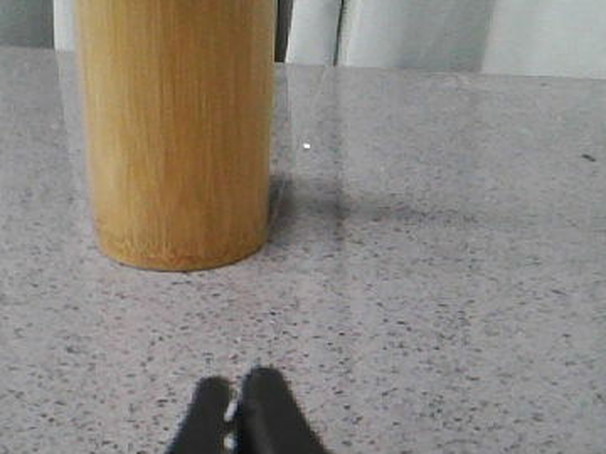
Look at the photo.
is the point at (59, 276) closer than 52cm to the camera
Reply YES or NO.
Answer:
YES
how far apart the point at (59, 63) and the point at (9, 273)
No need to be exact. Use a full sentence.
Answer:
The actual distance between the point at (59, 63) and the point at (9, 273) is close to 35cm.
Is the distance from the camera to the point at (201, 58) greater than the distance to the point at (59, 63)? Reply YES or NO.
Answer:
NO
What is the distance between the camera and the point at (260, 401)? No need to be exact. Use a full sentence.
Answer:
Looking through the camera, the point at (260, 401) is about 10cm away.
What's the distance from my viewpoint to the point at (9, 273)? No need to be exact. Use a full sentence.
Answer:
From the viewpoint of this photo, the point at (9, 273) is 33cm away.
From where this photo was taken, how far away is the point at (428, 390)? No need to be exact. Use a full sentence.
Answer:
The photo places the point at (428, 390) at a depth of 28cm.
